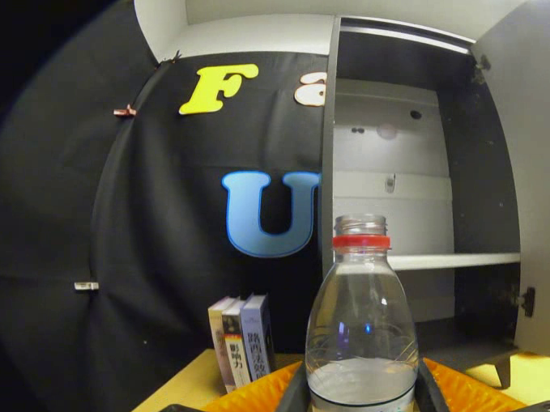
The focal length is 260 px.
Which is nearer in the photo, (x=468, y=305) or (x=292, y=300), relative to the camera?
(x=468, y=305)

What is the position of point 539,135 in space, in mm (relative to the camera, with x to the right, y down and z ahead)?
(414, -167, 256)

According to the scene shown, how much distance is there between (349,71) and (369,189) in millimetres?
428

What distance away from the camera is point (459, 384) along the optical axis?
0.067 meters

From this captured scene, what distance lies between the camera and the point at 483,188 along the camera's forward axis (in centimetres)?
44.9

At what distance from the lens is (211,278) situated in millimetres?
806

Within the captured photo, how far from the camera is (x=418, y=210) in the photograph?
611mm

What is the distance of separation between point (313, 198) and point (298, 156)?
17.5 cm

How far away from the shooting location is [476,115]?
46.2 centimetres

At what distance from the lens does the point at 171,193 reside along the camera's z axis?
867mm

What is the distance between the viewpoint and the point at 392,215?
61.8 cm

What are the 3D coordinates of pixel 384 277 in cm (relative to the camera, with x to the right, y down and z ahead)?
(5.0, 3.8, 11.1)

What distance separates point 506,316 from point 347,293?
0.476 m

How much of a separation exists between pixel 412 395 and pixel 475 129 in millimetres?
653

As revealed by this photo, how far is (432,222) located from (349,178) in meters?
0.261

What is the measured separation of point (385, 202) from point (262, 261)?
1.383 ft

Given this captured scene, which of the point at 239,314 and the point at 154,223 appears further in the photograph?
the point at 154,223

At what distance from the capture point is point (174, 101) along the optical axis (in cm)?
95.1

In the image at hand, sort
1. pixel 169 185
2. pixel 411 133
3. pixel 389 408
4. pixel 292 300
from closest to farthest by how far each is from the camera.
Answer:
pixel 389 408
pixel 411 133
pixel 292 300
pixel 169 185

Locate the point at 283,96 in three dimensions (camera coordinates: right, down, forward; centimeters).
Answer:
(-0.1, -47.8, 94.6)

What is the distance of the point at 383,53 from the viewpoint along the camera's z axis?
0.552 meters

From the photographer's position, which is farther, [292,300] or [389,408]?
[292,300]

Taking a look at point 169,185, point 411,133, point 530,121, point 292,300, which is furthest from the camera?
point 169,185
